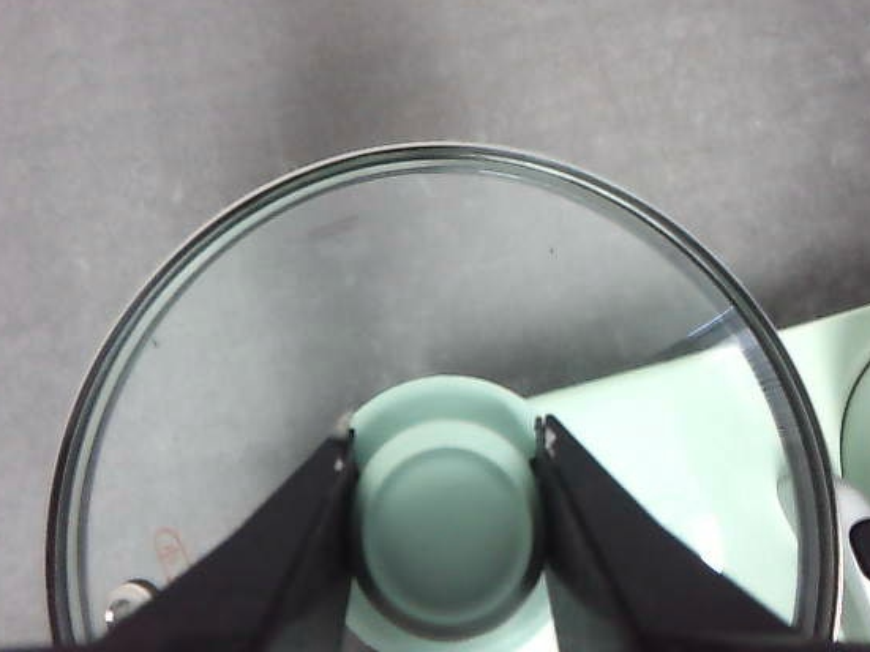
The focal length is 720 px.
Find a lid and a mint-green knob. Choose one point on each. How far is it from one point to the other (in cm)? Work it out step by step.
Lid: pixel (403, 305), depth ≈ 39.9 cm
Mint-green knob: pixel (444, 518), depth ≈ 10.0 cm
Gap in the image plane ≈ 2.9 cm
Depth gap = 39.9 - 10.0 = 29.9 cm
Straight-line distance = √(gap in the image plane² + depth gap²) = √(2.9² + 29.9²) = 30.0 cm
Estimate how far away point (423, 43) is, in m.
0.456
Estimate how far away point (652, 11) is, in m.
0.470
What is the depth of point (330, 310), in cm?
39.4
